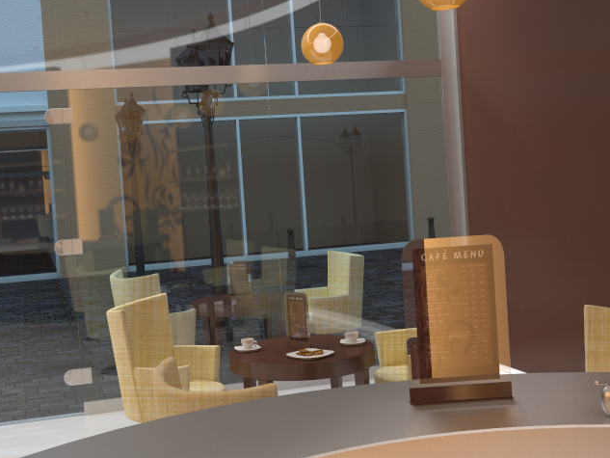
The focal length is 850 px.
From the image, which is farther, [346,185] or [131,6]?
[346,185]

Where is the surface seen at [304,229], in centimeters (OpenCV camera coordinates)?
(-1, 0, 702)

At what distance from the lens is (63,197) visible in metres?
6.40

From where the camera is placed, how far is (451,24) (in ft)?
24.0

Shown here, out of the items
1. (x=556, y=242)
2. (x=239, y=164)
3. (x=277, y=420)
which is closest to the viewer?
(x=277, y=420)

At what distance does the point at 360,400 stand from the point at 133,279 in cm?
458

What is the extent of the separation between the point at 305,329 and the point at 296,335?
0.30 ft

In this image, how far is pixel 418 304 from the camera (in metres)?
2.19

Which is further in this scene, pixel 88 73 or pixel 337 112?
pixel 337 112

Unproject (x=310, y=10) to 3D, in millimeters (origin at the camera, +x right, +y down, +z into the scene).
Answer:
(46, -1788, 6973)

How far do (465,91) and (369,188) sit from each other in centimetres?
115

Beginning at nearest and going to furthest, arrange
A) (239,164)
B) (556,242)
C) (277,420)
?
1. (277,420)
2. (556,242)
3. (239,164)

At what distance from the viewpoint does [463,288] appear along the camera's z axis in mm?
2191

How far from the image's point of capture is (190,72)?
666 cm

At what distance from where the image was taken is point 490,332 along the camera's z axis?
220 cm

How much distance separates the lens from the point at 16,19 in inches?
246

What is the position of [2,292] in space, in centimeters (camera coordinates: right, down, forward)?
(-227, 48, 628)

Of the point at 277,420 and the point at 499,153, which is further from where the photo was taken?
the point at 499,153

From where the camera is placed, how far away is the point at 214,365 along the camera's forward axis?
540 cm

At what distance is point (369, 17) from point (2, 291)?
12.1 feet

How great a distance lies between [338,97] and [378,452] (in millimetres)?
5423

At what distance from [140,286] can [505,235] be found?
289 cm

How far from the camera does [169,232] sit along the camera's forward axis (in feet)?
21.9
